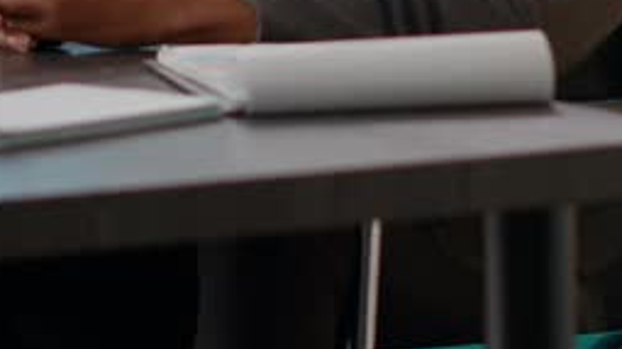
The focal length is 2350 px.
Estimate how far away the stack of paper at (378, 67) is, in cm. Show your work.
Edge pixels: (173, 82), (555, 67)
Actual size ≈ 24.6 cm
Apparent size = sqrt((555 - 173)^2 + (82 - 67)^2) = 382 px
Distance = focal length * actual size / apparent size = 2350 * 24.6 / 382 = 151.3 cm
